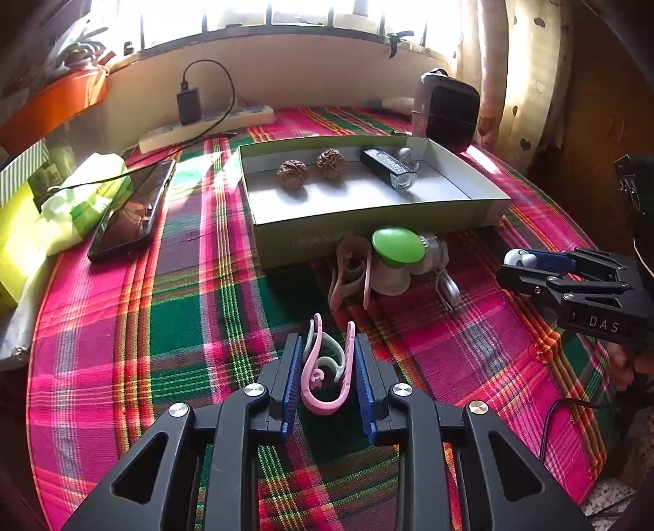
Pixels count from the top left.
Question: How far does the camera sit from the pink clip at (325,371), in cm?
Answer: 11.6

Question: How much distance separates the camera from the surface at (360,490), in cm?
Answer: 8.2

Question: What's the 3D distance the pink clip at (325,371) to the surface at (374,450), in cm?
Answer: 4.6

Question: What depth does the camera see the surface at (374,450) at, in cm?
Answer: 9.5

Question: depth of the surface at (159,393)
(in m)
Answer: 0.102

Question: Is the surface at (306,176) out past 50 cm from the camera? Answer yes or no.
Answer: No

